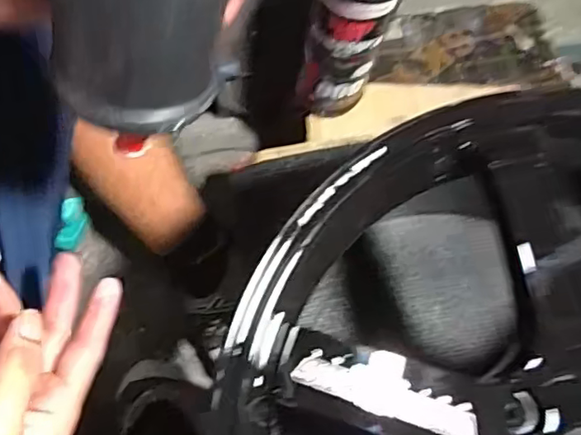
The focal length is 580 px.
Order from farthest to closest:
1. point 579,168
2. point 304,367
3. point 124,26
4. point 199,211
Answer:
point 199,211, point 579,168, point 304,367, point 124,26

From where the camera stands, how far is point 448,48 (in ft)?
2.430

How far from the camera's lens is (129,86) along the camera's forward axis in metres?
0.233

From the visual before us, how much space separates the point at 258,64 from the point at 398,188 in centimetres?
44.0

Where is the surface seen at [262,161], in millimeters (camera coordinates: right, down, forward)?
(-33, -65, 659)

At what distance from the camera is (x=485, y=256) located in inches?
25.35

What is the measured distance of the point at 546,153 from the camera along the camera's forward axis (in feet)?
1.557

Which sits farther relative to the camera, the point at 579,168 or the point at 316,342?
the point at 579,168

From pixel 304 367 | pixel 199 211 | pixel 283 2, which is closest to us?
pixel 304 367

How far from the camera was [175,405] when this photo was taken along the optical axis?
24.53 inches

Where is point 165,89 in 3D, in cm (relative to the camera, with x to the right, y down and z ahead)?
(-5.4, -5.5, 24.1)

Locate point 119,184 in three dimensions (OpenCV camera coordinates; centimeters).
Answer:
(-18.2, -3.4, 59.5)

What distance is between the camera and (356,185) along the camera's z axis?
0.398 metres

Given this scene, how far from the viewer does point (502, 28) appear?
0.753 meters

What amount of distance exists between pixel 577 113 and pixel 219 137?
514mm

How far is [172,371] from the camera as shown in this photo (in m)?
0.698

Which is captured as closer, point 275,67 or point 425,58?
point 425,58

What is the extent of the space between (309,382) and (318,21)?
0.335 metres

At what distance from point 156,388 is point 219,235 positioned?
18.5 cm

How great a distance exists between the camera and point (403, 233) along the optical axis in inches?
25.28

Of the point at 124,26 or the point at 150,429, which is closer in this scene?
the point at 124,26

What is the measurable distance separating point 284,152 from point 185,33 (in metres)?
0.435
